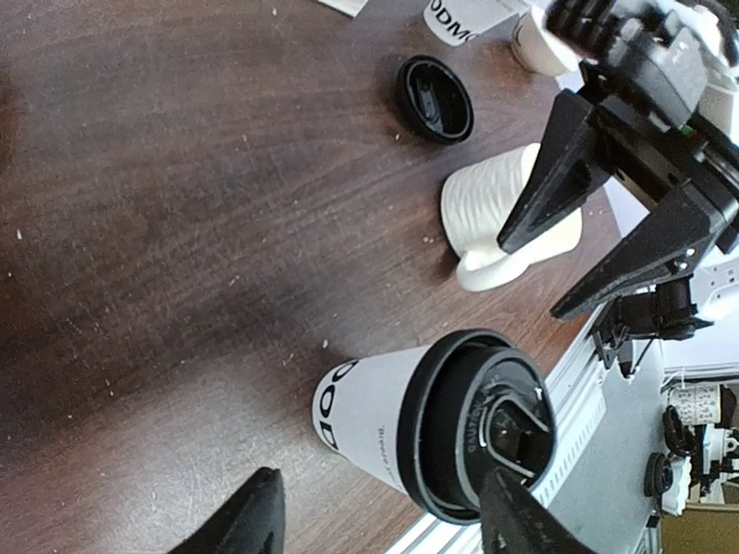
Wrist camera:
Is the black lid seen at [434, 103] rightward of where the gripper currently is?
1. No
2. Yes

2. Yes

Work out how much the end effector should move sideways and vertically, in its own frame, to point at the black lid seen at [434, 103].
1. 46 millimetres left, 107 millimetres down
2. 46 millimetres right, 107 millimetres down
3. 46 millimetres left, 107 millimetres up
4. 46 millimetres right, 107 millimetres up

4. 46 millimetres right, 107 millimetres up

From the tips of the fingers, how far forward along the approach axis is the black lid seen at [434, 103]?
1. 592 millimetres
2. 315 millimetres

2. 315 millimetres

